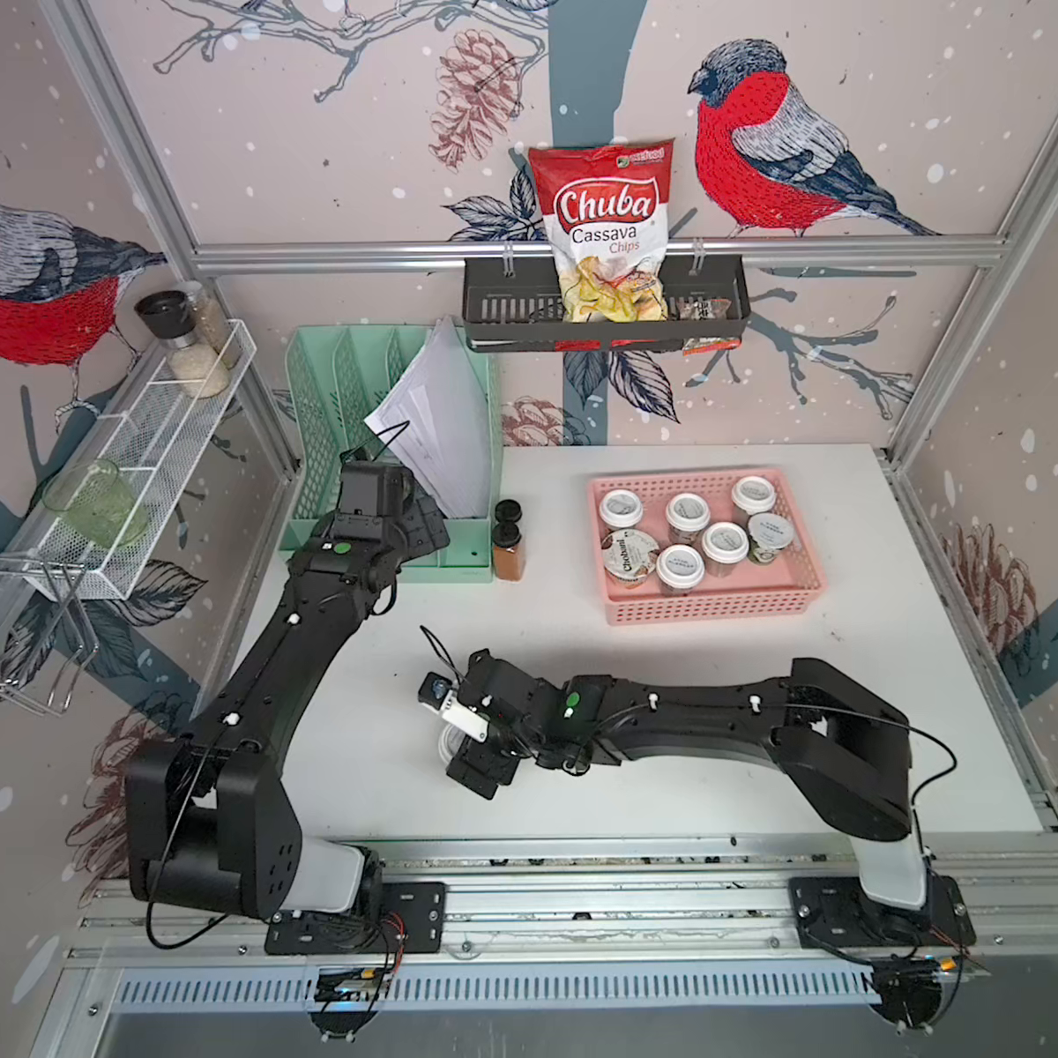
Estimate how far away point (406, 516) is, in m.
0.772
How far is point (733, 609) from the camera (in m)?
0.979
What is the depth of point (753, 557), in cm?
106.3
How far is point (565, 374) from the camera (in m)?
1.163
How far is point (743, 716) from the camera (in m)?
0.513
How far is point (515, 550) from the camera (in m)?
1.001
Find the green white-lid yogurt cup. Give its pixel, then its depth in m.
(770, 532), 1.034 m
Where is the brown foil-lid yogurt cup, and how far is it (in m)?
(629, 556), 1.017 m
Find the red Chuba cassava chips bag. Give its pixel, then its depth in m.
(608, 273), 0.870 m
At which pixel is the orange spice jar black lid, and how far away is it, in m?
(509, 551), 1.000 m
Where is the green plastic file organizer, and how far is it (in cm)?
(337, 377), 102.7 cm
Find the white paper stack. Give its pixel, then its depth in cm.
(435, 413), 97.2 cm
